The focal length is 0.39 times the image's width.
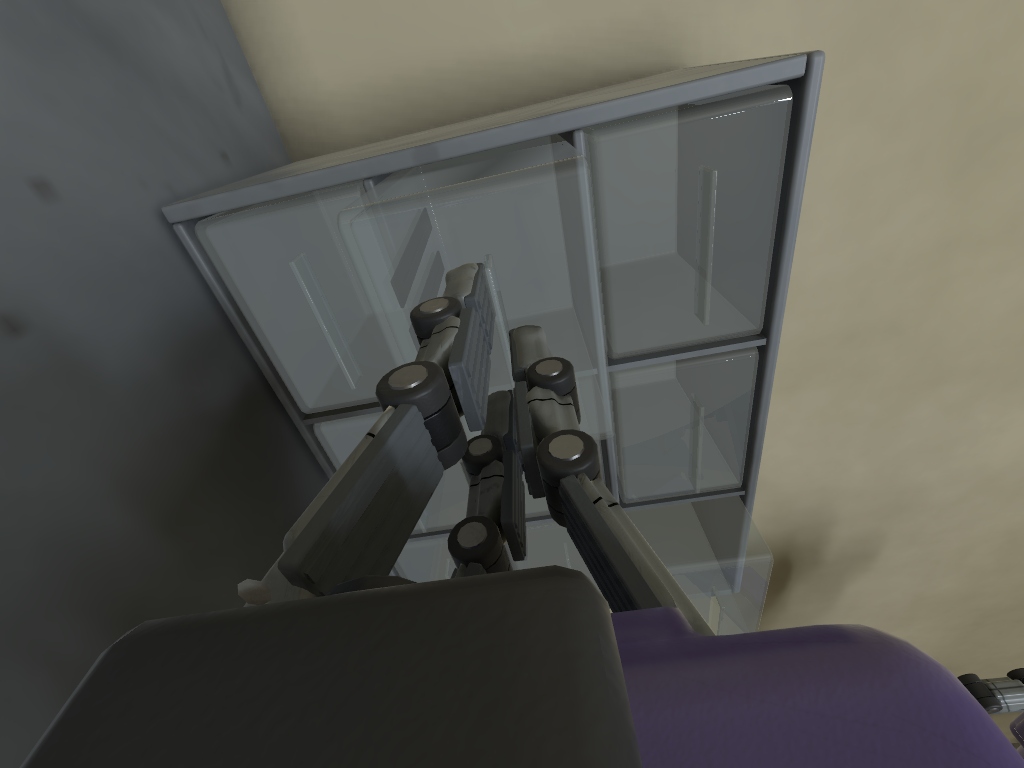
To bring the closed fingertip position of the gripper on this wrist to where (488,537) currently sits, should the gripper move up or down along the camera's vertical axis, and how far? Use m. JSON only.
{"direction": "down", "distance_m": 0.045}

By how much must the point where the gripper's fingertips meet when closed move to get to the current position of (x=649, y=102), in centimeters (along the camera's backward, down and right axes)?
(-2.9, -11.7, 5.9)

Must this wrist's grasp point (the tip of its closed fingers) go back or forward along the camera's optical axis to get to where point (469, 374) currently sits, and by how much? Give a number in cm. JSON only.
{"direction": "back", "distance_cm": 5.7}

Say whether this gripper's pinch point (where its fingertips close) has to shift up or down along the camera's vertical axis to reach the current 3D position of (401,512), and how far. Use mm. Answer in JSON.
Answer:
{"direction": "down", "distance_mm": 26}

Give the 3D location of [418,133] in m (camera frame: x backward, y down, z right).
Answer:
(-0.305, -0.176, -0.066)

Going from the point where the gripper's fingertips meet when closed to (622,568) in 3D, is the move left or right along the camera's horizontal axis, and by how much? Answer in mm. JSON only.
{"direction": "right", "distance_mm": 20}

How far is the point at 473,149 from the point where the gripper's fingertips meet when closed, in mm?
110

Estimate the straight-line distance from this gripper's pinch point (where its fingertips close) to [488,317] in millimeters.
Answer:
26

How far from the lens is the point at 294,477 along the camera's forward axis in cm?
27.3

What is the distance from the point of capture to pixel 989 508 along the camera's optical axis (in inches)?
22.86

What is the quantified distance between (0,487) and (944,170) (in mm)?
584

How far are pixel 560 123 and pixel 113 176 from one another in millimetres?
194

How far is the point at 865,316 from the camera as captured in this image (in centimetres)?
42.0

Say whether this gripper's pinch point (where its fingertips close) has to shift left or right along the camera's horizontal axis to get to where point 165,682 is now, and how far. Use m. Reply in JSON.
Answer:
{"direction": "left", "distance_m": 0.018}

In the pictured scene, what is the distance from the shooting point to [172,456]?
19.2 cm

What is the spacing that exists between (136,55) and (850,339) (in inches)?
22.73

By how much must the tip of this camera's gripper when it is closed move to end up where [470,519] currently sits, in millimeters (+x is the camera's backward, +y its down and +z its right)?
(28, 42, -12)

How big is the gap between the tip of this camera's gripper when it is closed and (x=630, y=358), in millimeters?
129

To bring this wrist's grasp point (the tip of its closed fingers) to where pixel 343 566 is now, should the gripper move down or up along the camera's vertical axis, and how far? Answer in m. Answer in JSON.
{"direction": "down", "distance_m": 0.030}

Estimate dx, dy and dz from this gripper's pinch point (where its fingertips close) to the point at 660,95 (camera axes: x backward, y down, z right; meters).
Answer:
(-0.028, -0.119, 0.063)
